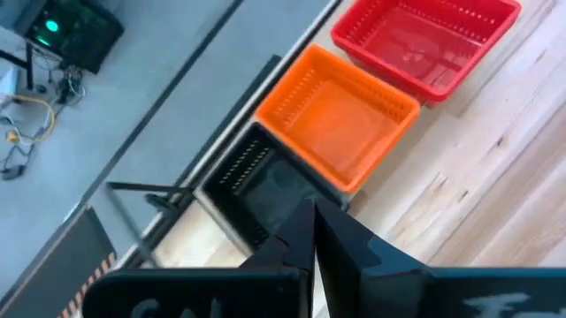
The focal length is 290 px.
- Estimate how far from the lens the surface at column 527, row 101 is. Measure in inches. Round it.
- 13 inches
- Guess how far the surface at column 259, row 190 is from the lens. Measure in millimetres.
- 397 millimetres
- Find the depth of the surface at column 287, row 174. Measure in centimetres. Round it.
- 38 centimetres
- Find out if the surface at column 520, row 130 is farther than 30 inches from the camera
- no
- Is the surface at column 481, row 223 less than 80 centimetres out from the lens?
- yes
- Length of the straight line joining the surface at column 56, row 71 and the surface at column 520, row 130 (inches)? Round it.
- 136 inches
